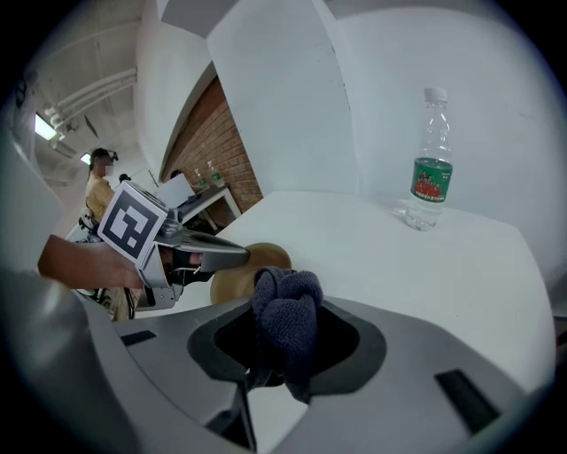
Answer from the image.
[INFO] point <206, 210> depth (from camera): 81 inches
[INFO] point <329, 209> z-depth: 13 inches
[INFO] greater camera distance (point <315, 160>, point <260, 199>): point <260, 199>
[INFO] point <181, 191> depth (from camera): 42 inches
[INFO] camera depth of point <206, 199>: 40 inches
